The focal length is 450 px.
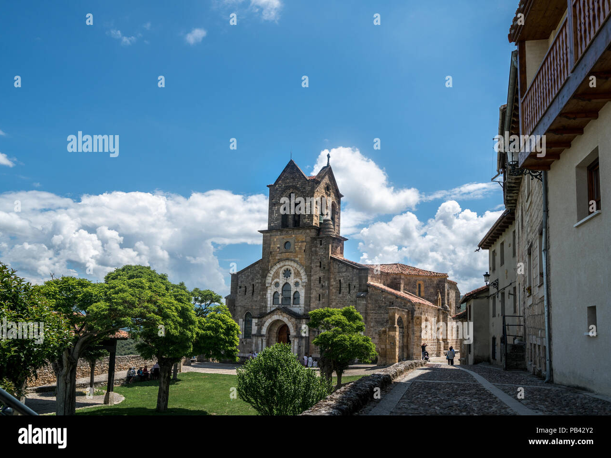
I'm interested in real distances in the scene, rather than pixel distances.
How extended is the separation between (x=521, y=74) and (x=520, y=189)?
7307 millimetres

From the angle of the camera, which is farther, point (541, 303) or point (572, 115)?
point (541, 303)

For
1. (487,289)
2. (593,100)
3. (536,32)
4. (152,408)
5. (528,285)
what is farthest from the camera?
(487,289)

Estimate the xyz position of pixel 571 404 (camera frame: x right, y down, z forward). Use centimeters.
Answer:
(464, 306, 791)

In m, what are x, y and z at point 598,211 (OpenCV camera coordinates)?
(5.45, -0.33, 8.44)

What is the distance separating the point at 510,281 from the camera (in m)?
22.5

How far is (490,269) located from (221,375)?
71.4ft

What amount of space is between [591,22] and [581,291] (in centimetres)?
520

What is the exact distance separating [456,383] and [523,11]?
9.98m

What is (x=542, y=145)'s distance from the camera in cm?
1026

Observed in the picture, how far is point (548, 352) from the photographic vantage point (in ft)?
39.2

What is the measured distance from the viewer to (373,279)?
155ft

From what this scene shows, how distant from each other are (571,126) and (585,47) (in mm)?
2194

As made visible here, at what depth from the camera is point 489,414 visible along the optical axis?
7.37 metres

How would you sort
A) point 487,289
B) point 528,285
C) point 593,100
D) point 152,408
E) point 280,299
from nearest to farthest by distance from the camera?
point 593,100
point 528,285
point 152,408
point 487,289
point 280,299

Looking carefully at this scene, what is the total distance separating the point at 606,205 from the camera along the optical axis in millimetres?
8122

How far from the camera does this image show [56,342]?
12.4 metres

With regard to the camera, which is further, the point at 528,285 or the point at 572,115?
the point at 528,285

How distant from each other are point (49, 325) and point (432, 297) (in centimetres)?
4407

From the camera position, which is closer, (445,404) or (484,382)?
(445,404)

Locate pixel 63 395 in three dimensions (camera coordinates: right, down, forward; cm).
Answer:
(-976, 668, 1829)

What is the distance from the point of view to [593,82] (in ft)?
24.6

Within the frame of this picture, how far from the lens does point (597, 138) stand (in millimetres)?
8583
